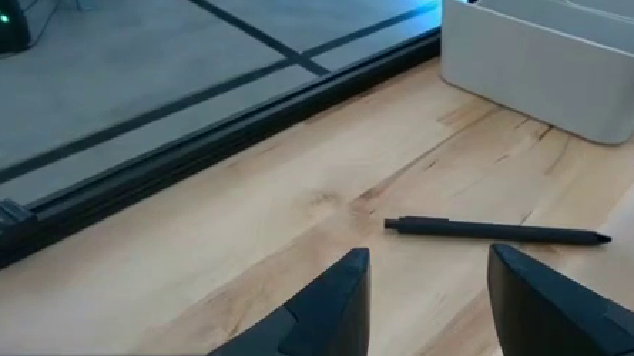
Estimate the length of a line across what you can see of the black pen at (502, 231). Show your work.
True size: about 14.4 cm
Endpoints: (385, 223), (611, 239)
Apparent size = sqrt((611 - 385)^2 + (239 - 223)^2) = 227 px
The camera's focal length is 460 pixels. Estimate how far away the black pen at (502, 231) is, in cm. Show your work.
Distance = focal length * true size / apparent size = 460 * 14.4 / 227 = 29.2 cm
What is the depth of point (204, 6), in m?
2.491
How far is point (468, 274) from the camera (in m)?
0.274
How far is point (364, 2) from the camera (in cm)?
263.1
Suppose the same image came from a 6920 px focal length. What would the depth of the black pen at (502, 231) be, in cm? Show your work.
Distance = focal length * true size / apparent size = 6920 * 14.4 / 227 = 439.0 cm
